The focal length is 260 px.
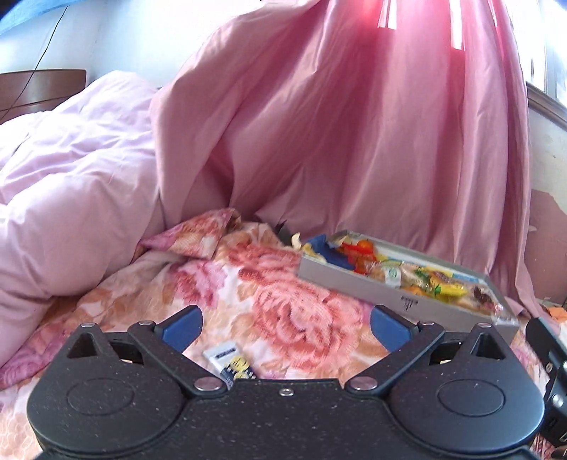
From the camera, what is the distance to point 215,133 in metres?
0.41

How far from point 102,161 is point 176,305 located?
25.9cm

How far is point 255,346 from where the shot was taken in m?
0.33

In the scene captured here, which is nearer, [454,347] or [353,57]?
[454,347]

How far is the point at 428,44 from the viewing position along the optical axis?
1.194 feet

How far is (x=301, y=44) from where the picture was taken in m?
0.40

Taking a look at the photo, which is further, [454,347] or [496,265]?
[496,265]

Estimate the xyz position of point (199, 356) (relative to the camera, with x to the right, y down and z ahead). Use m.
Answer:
(-0.108, 0.140, 0.298)

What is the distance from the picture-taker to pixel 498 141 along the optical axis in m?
0.36

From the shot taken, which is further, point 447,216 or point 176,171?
point 447,216

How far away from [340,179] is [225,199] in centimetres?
27.5

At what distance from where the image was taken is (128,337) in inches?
3.09

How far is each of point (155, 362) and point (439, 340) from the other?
92 mm

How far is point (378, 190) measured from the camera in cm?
54.1

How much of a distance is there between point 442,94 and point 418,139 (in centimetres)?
11.9

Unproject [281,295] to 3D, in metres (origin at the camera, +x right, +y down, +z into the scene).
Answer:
(-0.006, 0.067, 0.348)

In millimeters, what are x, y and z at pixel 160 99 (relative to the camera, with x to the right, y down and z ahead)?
(-187, -215, 318)

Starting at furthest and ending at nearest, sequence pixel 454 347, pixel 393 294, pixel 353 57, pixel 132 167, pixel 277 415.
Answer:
1. pixel 353 57
2. pixel 132 167
3. pixel 393 294
4. pixel 454 347
5. pixel 277 415

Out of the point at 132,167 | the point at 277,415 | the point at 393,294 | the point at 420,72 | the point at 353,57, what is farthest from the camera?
the point at 353,57

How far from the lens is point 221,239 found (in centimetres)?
43.3

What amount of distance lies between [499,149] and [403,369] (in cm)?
53.8

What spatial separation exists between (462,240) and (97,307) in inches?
26.23

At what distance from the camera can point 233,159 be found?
0.43 m
